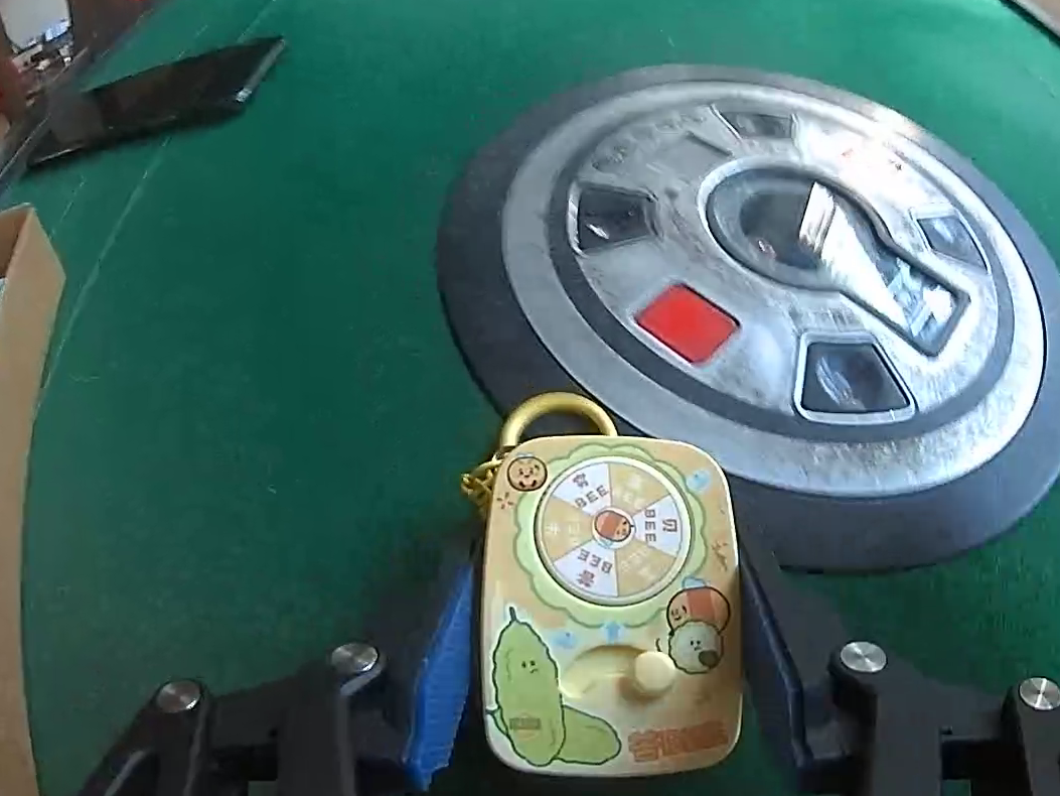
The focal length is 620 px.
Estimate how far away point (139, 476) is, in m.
0.132
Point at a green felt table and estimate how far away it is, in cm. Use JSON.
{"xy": [260, 318], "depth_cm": 16.5}
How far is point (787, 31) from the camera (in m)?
0.304
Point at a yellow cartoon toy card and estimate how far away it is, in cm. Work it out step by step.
Location: (609, 601)
Opposite edges: (479, 593), (741, 575)
Size in the image = √((741 - 479)² + (593 - 575)²) = 263 px
True size ≈ 4.5 cm
Distance from the camera = focal length × true size / size in the image = 620 × 4.5 / 263 = 10.6 cm
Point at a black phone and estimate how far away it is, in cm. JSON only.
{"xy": [159, 99], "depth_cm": 23.5}
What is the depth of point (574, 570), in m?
0.101
